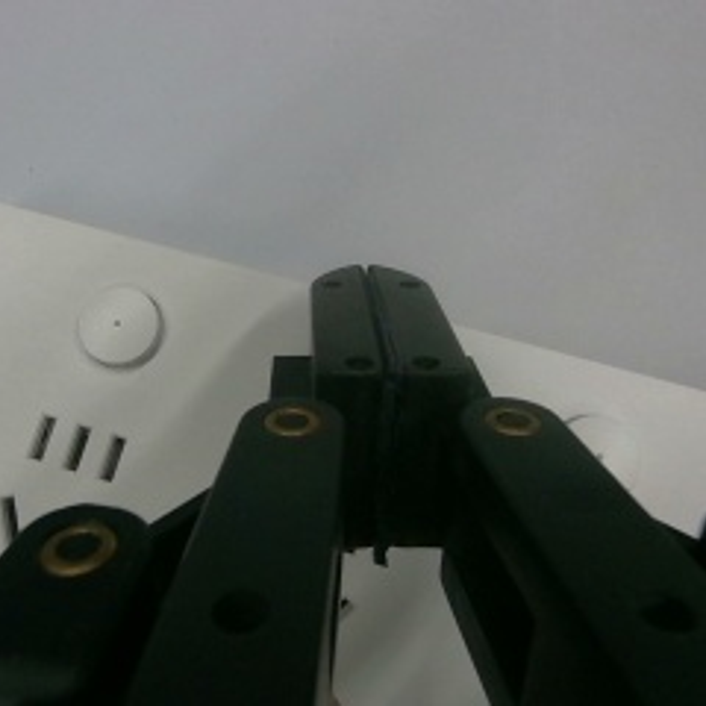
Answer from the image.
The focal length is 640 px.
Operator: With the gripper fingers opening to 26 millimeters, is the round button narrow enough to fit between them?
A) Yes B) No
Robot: A) Yes
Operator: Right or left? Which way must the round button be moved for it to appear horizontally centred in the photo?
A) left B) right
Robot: B) right
